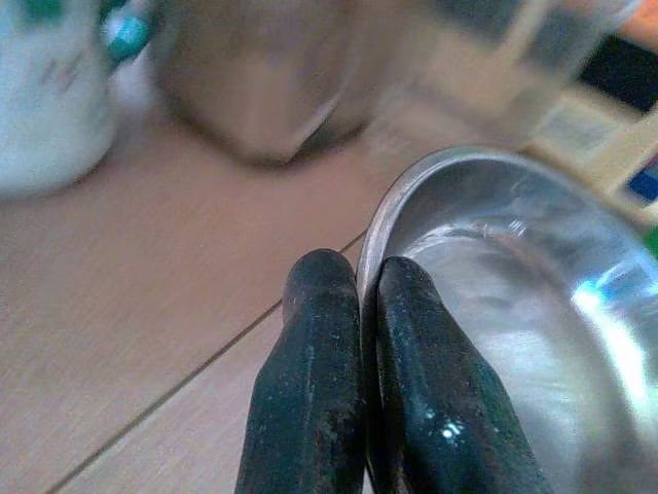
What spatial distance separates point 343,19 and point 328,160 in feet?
0.279

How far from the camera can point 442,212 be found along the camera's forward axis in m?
0.151

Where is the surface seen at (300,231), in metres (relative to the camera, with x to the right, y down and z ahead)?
(-0.016, -0.007, 0.201)

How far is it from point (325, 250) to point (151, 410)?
8.8 cm

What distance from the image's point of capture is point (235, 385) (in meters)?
0.146

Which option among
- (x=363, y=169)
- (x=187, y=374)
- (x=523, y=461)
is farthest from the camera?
(x=363, y=169)

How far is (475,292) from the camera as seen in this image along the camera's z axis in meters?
0.158

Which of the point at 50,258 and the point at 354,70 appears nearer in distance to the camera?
the point at 50,258

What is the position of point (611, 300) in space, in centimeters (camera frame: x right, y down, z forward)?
(11.3, 2.2, 16.6)

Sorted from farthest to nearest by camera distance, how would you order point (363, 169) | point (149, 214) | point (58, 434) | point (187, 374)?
1. point (363, 169)
2. point (149, 214)
3. point (187, 374)
4. point (58, 434)

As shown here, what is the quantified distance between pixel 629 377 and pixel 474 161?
107 mm

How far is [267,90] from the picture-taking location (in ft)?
0.603

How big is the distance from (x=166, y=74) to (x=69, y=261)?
10.9 centimetres

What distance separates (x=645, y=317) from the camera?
0.160 meters

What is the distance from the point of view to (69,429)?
0.410 feet

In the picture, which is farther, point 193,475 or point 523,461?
point 193,475

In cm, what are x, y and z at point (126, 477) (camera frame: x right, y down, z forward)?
(-6.1, 6.8, 12.0)

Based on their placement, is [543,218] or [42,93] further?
[543,218]

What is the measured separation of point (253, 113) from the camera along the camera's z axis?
0.640 ft

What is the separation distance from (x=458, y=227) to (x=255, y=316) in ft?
0.288

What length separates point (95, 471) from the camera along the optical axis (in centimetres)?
11.9

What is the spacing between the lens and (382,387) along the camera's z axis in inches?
2.69
